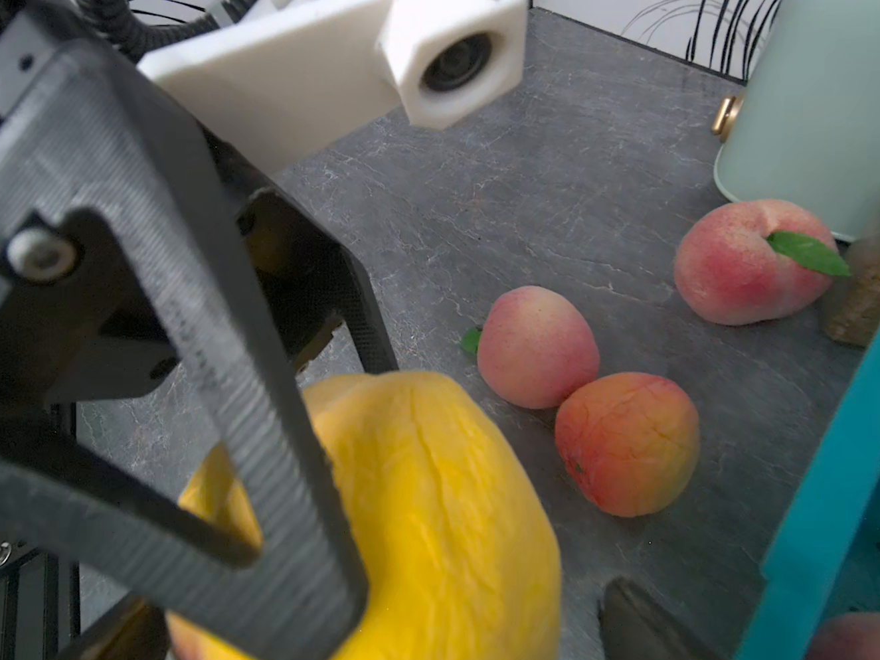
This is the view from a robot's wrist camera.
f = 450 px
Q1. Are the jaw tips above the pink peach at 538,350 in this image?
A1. No.

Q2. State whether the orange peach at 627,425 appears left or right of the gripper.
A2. right

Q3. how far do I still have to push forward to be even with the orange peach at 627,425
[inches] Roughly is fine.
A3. 4 in more.

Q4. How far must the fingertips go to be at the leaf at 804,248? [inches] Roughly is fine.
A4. 12 in away.

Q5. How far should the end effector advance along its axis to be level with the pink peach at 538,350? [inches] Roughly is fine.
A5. 6 in.

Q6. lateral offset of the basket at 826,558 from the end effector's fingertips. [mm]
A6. 146 mm right to line up with the basket at 826,558.

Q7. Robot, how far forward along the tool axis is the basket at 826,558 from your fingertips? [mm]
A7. 35 mm along the approach axis.

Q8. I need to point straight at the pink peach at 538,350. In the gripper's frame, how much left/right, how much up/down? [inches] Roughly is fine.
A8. In the gripper's frame, pointing the fingers straight at the pink peach at 538,350 calls for a shift of 3 in right and 2 in down.

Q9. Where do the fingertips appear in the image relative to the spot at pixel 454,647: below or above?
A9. In the image, the fingertips are above the spot at pixel 454,647.

